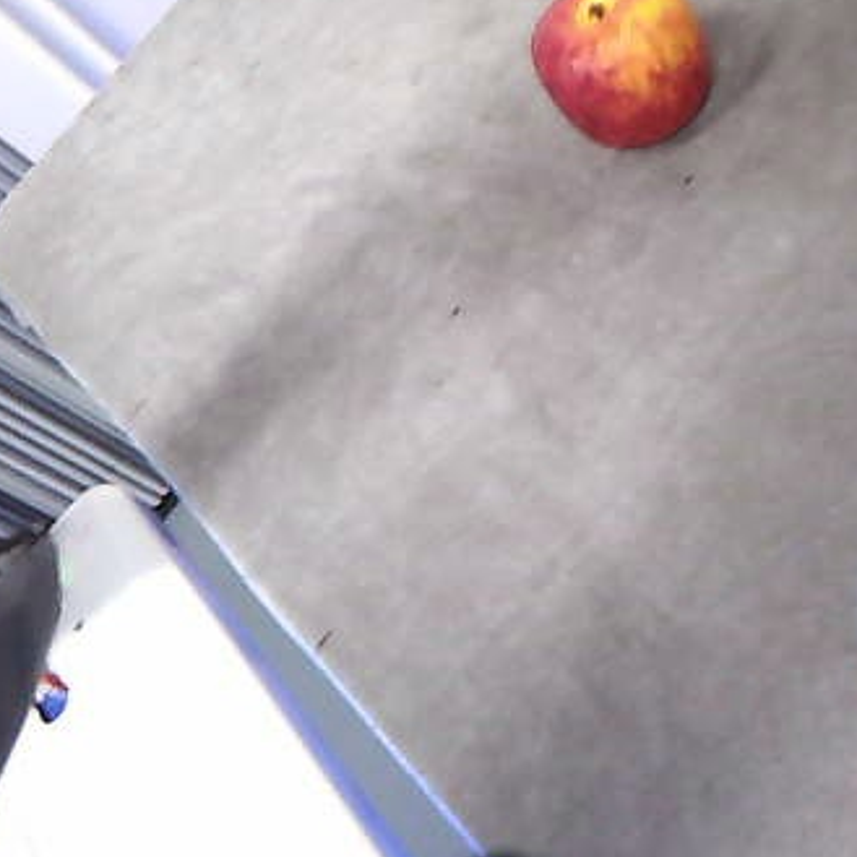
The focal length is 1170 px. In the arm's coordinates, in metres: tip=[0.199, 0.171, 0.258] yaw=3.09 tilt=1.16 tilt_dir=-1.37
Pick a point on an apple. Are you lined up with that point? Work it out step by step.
Apple: at (621, 56)
Where the gripper would land if lowered vertically: below the picture
Offset right in the picture ≈ -0.038 m
Offset up in the picture ≈ 0.332 m
Picture right, in the arm's axes = (cos(yaw), sin(yaw)) = (cos(3.09), sin(3.09)) = (-0.999, 0.052)
Picture up, in the arm's axes = (-sin(yaw), cos(yaw)) = (-0.052, -0.999)
Move = offset right * picture right + offset up * picture up = -0.038 * (-0.999, 0.052) + 0.332 * (-0.052, -0.999) = (0.021, -0.334) m
Goal = tip + move = (0.199, 0.171) + (0.021, -0.334) = (0.220, -0.163) m
Distance to move = sqrt(0.021^2 + (-0.334)^2) = 0.335 m
Lined up (within 0.02 m)? 0.335 >= 0.02, so no
